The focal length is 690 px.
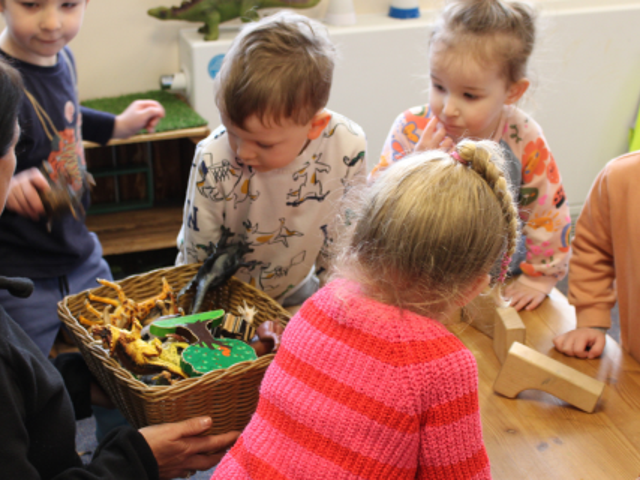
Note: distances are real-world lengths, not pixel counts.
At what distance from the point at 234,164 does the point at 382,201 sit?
2.02ft

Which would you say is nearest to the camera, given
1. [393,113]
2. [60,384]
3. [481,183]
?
[481,183]

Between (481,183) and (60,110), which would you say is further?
(60,110)

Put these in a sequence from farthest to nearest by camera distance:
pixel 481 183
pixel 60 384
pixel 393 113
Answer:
1. pixel 393 113
2. pixel 60 384
3. pixel 481 183

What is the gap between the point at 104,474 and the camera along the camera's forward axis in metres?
0.92

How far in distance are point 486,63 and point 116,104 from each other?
1.51m

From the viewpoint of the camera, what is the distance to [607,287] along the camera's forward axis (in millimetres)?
1288

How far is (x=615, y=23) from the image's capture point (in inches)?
110

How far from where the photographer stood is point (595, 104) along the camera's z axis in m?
2.95

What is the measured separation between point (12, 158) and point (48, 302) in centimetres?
71

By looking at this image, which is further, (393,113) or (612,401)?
(393,113)

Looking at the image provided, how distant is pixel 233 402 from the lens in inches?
40.4

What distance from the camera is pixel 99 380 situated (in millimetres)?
1154

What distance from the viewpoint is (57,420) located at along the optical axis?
89 centimetres

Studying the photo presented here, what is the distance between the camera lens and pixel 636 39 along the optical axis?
2845mm

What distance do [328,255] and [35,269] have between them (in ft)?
2.14

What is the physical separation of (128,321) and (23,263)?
0.47 meters

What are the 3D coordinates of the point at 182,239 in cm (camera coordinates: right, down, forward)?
(-30, 0, 150)

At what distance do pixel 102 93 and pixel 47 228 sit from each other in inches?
46.0

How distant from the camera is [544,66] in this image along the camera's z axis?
2.82 m

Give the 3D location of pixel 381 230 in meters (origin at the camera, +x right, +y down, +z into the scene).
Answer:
(0.07, -0.01, 0.77)

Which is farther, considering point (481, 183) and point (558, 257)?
point (558, 257)

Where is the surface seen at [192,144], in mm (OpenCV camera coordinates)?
(-486, -363, 2610)
